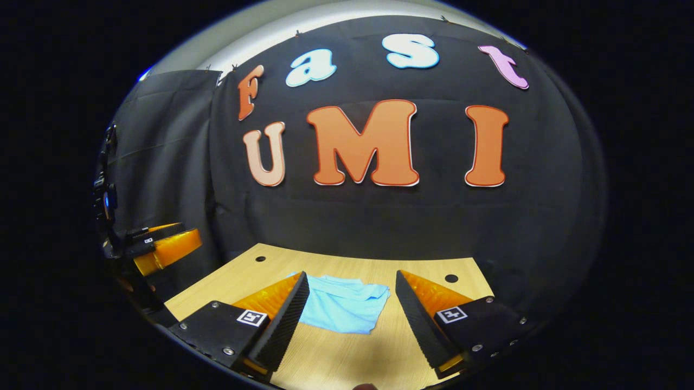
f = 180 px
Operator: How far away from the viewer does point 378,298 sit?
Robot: 43.8 cm
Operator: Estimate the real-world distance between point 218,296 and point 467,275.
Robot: 89.1 cm
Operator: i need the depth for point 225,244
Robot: 71.4 cm
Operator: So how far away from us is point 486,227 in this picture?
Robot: 49.2 cm
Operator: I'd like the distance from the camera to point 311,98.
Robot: 52.1 cm
